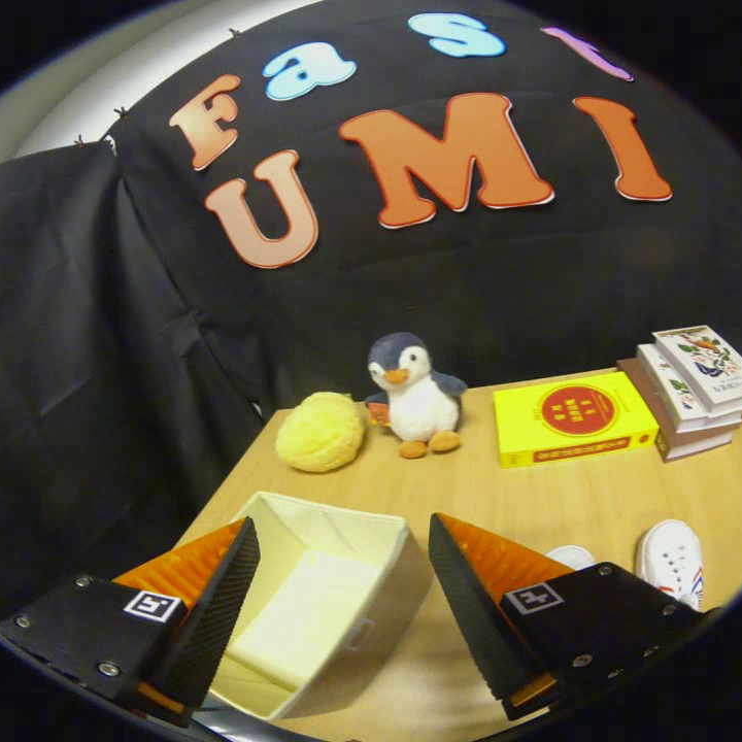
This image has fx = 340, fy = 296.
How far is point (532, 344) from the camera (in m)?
0.635
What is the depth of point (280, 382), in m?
1.003
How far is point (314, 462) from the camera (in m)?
0.557
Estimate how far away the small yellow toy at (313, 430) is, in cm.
58.0
